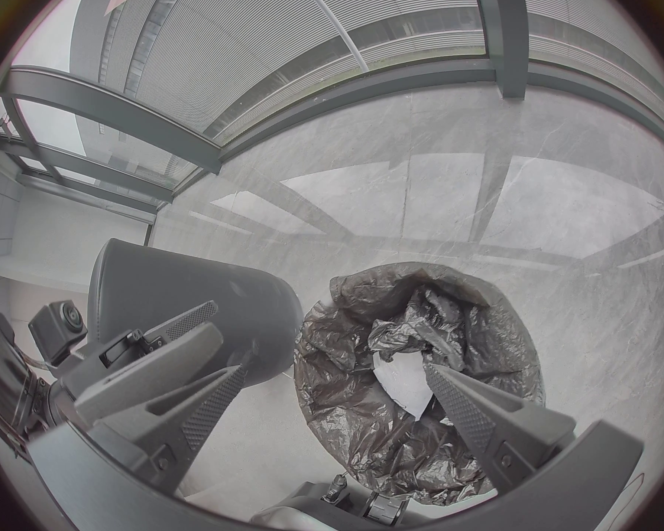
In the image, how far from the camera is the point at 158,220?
2.30 metres

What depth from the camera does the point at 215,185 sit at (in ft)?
3.45

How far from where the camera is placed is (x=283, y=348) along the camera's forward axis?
0.41 m

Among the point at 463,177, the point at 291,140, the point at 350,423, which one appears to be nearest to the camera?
the point at 350,423

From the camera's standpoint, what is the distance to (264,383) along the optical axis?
21.44 inches

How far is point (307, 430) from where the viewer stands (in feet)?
1.42

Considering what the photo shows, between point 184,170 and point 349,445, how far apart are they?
2120mm

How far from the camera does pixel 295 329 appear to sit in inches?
18.08

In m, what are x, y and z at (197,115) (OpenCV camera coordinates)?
(-0.713, -0.807, 0.737)

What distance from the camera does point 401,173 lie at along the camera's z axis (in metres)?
0.43

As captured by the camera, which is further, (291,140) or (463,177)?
(291,140)

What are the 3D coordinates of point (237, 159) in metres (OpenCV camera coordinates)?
(-0.531, -0.606, 0.946)

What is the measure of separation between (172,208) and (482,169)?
2589 mm

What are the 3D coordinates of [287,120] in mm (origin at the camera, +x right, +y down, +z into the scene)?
(-188, -614, 690)

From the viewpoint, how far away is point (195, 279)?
0.938ft

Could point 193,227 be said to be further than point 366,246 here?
Yes

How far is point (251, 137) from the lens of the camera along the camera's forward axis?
2.694 feet

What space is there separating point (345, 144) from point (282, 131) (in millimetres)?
409

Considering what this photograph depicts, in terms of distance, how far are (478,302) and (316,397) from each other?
0.19 meters

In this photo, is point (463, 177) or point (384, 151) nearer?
point (463, 177)

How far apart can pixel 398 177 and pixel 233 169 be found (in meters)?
0.93

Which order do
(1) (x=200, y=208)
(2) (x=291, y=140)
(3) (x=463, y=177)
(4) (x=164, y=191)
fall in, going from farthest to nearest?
1. (4) (x=164, y=191)
2. (1) (x=200, y=208)
3. (2) (x=291, y=140)
4. (3) (x=463, y=177)

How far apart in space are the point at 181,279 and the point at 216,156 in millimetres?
1161
